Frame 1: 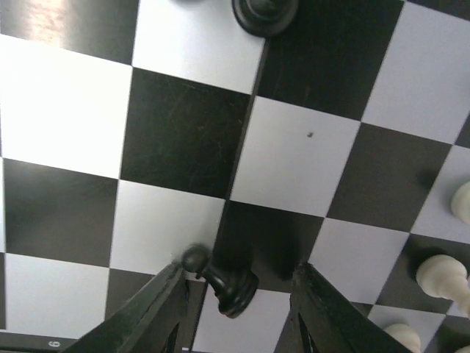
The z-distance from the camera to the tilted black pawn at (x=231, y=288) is 9.1cm.
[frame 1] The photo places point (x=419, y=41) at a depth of 7.6cm.
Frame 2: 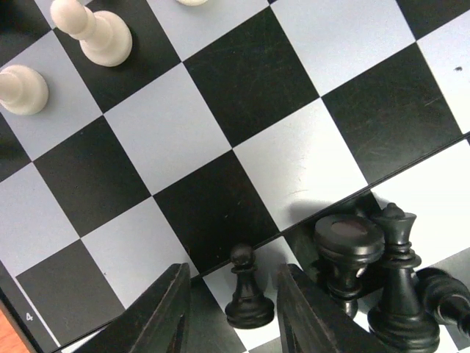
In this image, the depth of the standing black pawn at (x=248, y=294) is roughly 9.0cm.
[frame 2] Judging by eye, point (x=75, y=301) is 10.5cm from the camera.
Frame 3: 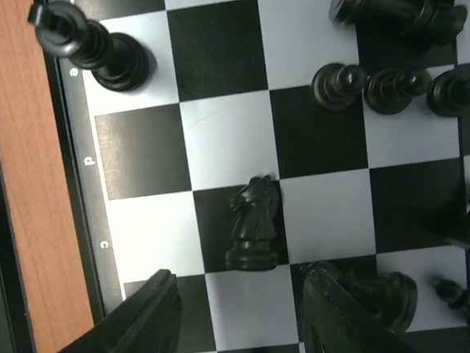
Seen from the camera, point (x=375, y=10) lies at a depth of 9.4cm.
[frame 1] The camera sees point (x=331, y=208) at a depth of 9.1cm.
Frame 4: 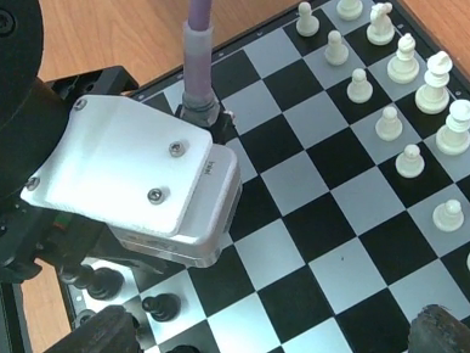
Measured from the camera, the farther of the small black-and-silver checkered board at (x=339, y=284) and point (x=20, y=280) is the small black-and-silver checkered board at (x=339, y=284).
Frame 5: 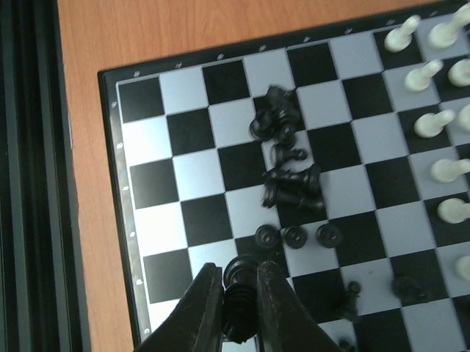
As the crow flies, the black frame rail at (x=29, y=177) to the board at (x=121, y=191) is 9.2cm.
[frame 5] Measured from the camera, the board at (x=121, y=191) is 20.0cm away.
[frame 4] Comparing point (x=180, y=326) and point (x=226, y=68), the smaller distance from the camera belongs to point (x=180, y=326).
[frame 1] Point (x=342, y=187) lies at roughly 8.9cm from the camera.
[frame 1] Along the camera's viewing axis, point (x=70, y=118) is 7.6cm out.
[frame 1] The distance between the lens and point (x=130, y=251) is 9.1cm.
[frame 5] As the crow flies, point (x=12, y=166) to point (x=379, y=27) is 29.8cm.
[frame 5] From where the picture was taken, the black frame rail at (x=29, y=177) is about 22.9cm away.
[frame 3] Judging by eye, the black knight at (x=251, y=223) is 10.5cm from the camera.
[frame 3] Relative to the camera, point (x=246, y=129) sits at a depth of 11.1cm.
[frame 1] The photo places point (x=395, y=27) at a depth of 7.5cm.
